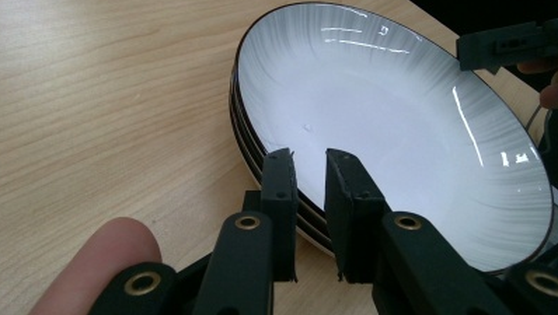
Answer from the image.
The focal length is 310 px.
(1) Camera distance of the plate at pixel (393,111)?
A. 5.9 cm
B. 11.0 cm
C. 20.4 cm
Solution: C
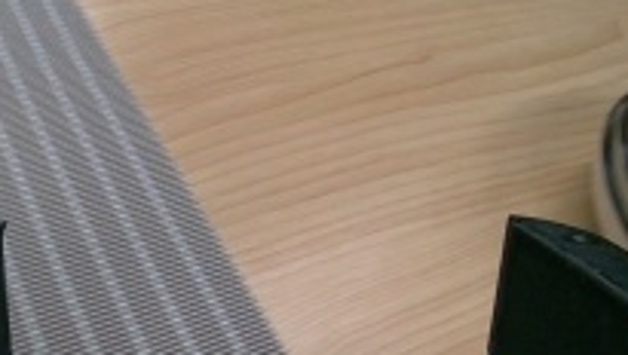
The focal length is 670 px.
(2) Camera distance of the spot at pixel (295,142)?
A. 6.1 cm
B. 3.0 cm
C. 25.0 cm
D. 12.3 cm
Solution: C
